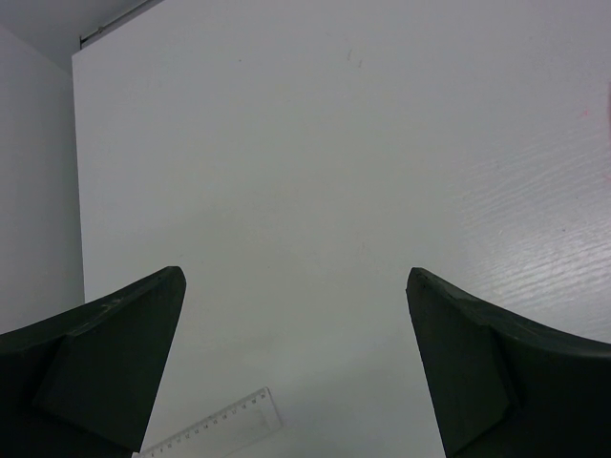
Prompt: Identify the one closer to the camera: pixel column 387, row 267 or pixel column 218, row 277.
Response: Pixel column 387, row 267.

Prompt: Report the depth value at pixel column 528, row 223.
Response: 10.8in.

Prompt: Tell which is farther away: pixel column 571, row 338 or pixel column 278, row 392.
Response: Pixel column 278, row 392.

Prompt: Is the camera more than 9in away from pixel column 390, row 362? Yes or no?
Response: Yes.

Prompt: What's the z-distance of pixel column 60, row 181 from the camera?
Response: 21.1in.

Prompt: how far apart pixel column 387, row 267 and pixel column 218, row 277
Response: 6.2in.

